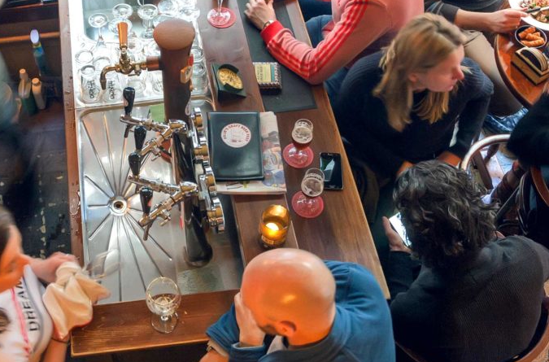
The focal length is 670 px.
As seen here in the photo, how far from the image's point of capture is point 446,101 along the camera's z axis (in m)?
2.72

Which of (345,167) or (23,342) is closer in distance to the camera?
(23,342)

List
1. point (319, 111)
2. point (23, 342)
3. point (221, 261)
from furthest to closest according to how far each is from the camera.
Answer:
point (319, 111) → point (221, 261) → point (23, 342)

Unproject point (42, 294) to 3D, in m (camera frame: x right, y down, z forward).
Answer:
(-0.79, 0.38, 2.22)

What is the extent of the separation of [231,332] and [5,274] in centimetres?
72

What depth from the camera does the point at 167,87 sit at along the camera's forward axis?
94.6 inches

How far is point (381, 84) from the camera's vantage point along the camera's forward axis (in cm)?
267

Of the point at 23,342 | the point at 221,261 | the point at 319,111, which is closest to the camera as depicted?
the point at 23,342

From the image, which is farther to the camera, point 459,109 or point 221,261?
point 459,109

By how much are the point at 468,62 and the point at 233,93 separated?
100 cm

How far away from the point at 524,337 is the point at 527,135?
0.88m

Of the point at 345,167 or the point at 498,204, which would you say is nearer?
the point at 345,167

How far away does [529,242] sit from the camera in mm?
2318

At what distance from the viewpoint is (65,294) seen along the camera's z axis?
2084mm

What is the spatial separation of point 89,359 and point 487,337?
49.9 inches

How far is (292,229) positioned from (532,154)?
1.05m

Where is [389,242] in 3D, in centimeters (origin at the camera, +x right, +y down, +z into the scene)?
(46, 24, 283)

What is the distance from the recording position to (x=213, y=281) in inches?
91.7

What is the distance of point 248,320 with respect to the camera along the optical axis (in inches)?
80.7

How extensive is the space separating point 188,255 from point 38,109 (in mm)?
1951

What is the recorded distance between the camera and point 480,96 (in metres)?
2.87

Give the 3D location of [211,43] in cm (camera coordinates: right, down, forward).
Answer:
(-27, -59, 282)

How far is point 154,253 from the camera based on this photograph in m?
2.35
